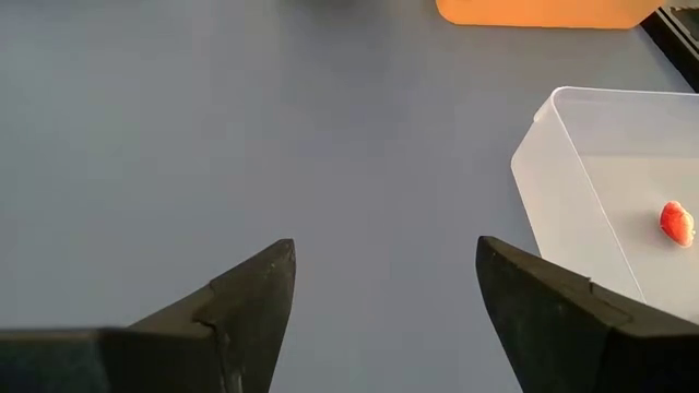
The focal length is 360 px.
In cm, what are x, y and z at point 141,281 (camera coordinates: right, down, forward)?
(-12.1, 4.9, 20.4)

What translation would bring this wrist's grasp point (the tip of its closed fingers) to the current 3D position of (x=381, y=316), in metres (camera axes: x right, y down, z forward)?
(0.009, 0.053, 0.103)

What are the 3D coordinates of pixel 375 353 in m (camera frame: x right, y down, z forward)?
(0.014, 0.089, 0.202)

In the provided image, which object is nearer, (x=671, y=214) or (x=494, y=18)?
(x=671, y=214)

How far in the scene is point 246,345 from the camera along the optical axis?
0.225 feet

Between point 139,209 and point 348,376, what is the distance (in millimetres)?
165

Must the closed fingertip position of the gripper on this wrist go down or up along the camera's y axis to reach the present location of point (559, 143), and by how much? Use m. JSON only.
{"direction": "up", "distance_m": 0.052}

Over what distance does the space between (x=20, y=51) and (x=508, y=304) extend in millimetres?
373

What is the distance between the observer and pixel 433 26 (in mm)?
355

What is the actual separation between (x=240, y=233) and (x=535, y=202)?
204 millimetres

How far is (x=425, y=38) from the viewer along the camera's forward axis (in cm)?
34.4

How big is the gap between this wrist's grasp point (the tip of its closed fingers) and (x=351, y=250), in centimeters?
12.2

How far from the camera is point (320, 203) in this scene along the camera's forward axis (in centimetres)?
24.3

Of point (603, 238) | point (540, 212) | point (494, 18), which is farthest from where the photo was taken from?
point (494, 18)

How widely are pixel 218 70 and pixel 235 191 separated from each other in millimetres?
116

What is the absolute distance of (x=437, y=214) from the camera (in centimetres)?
25.1

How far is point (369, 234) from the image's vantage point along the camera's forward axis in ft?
0.778

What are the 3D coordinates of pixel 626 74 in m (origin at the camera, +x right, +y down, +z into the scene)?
(0.284, -0.126, 0.359)

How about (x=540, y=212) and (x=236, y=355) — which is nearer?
(x=236, y=355)

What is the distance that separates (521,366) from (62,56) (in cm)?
36.1

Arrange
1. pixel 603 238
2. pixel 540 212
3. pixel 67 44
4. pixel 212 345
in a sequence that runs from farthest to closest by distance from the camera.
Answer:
pixel 67 44 → pixel 540 212 → pixel 603 238 → pixel 212 345

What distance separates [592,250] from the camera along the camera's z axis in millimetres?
197

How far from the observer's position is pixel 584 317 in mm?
63

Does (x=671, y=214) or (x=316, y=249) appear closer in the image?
(x=316, y=249)

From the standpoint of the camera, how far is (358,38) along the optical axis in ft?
1.085

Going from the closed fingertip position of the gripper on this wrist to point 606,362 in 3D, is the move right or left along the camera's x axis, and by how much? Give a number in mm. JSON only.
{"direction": "right", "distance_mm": 33}

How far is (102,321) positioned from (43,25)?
25.7 cm
